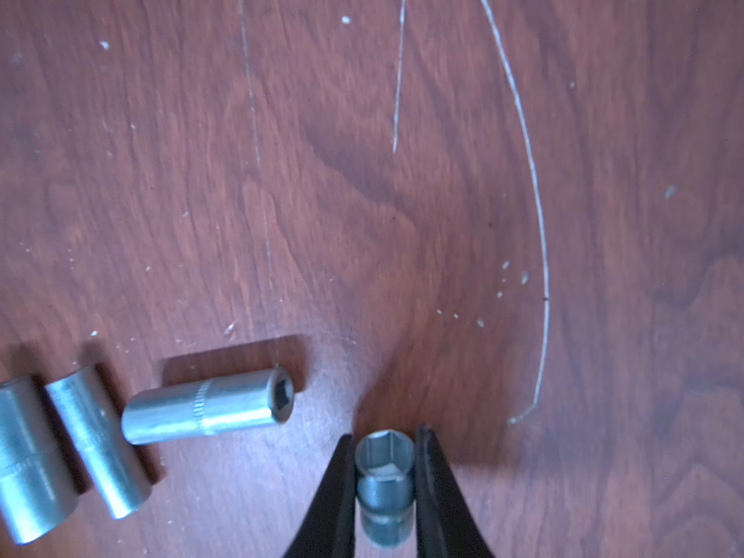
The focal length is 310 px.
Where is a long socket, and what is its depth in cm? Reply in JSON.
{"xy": [245, 400], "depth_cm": 8.5}
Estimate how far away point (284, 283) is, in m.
0.090
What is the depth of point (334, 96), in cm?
7.9
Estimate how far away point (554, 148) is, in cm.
7.5
